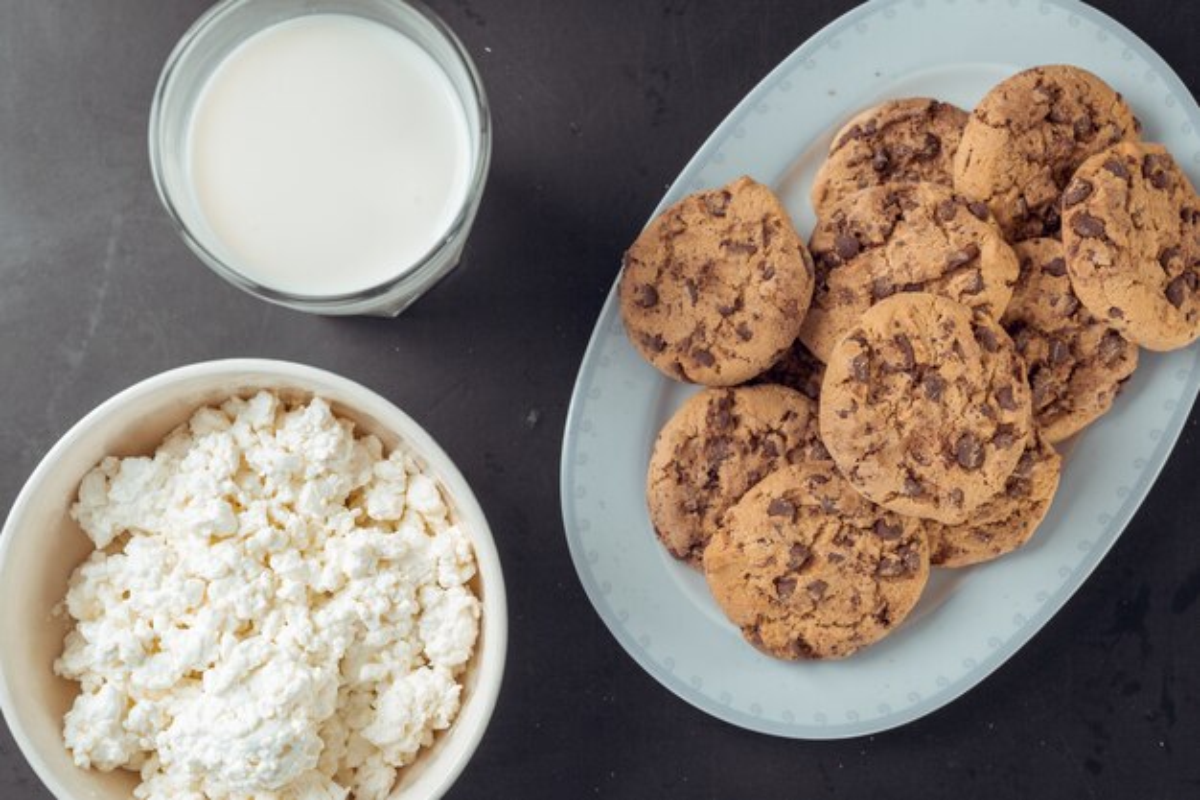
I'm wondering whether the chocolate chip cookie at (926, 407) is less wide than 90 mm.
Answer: yes
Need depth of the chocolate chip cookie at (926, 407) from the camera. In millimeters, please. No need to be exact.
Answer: roughly 519 mm
